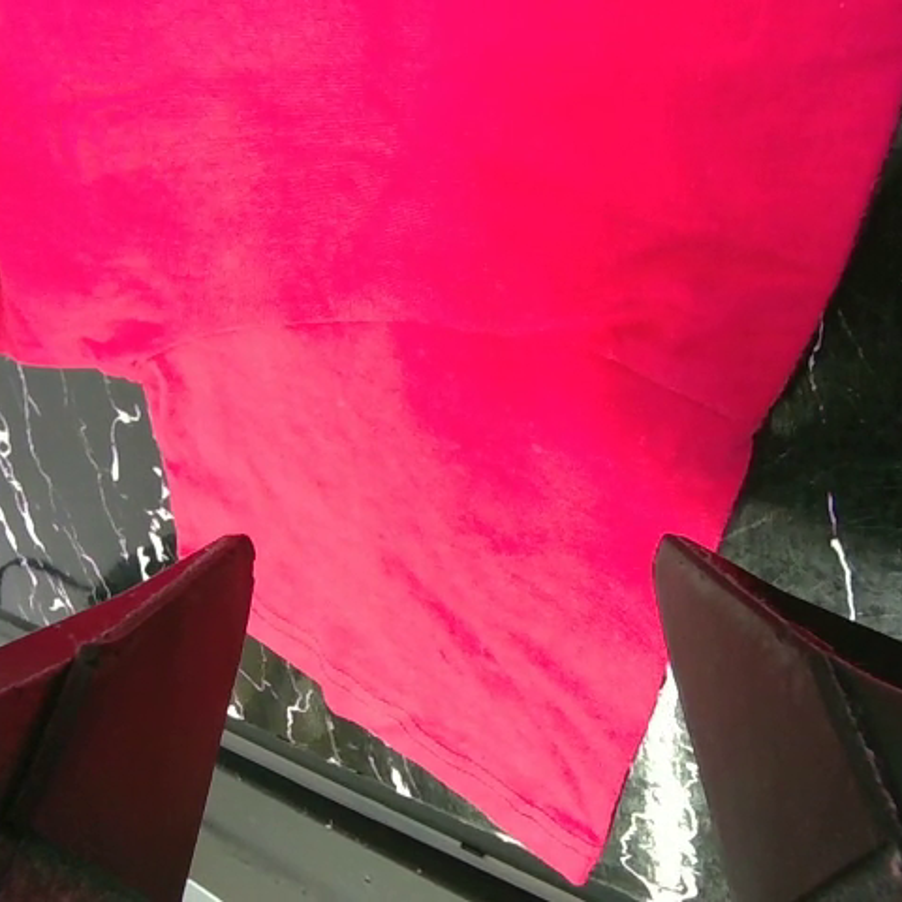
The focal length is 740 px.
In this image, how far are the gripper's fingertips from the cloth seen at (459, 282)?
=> My estimate: 0.067 m.
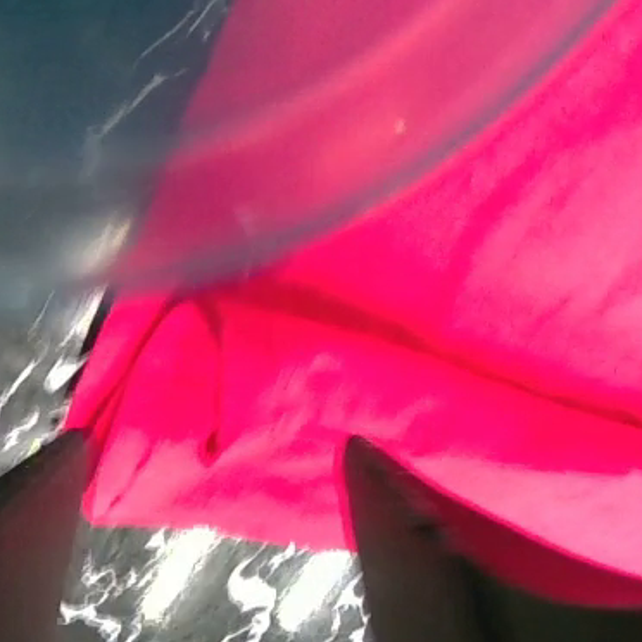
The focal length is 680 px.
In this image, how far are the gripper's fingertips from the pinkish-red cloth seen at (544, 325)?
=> My estimate: 0.119 m.
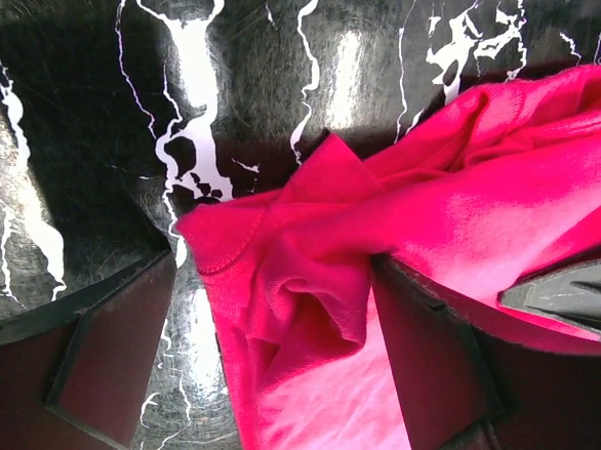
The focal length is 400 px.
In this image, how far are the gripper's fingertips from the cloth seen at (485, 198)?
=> My estimate: 0.079 m.
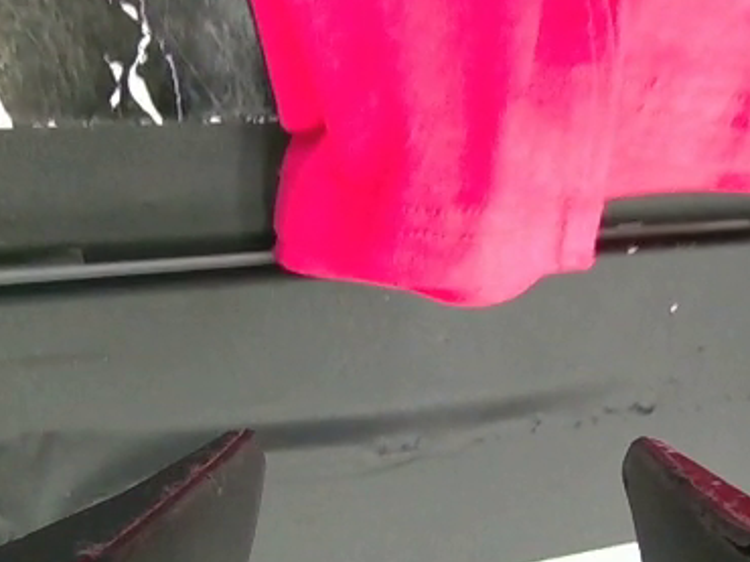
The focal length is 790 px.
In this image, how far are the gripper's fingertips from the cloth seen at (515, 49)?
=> My estimate: 0.102 m.
